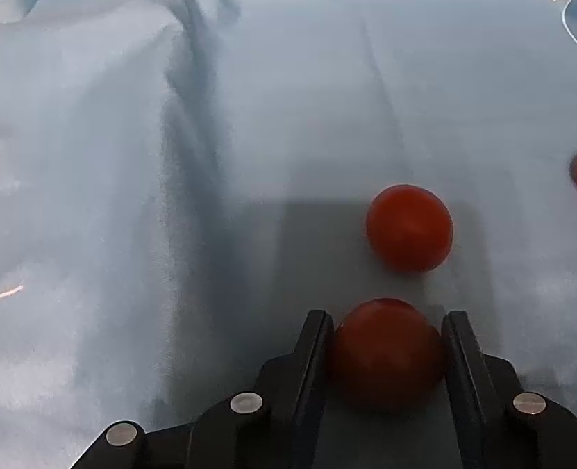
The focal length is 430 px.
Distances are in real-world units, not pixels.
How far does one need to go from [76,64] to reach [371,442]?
0.202 metres

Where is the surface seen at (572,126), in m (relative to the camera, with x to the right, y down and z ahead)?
(0.135, -0.052, 0.168)

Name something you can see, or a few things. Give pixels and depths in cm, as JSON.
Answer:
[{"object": "cloth", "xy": [253, 50], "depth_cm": 20.1}]

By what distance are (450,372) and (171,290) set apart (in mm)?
73

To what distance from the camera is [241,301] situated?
0.129 meters

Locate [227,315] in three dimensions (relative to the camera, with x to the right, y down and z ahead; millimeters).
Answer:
(-18, 23, 118)

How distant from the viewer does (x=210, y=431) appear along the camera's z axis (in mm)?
74

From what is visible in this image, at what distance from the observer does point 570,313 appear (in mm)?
123

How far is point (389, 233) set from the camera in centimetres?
12.5

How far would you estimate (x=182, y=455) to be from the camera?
74mm

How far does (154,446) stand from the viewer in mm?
76

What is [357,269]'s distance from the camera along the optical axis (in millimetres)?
139

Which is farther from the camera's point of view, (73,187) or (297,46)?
(297,46)

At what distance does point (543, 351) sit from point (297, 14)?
0.676 ft

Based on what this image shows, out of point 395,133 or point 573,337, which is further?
point 395,133

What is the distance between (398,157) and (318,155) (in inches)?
1.24

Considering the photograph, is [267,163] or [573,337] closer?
[573,337]

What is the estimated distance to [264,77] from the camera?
0.622ft
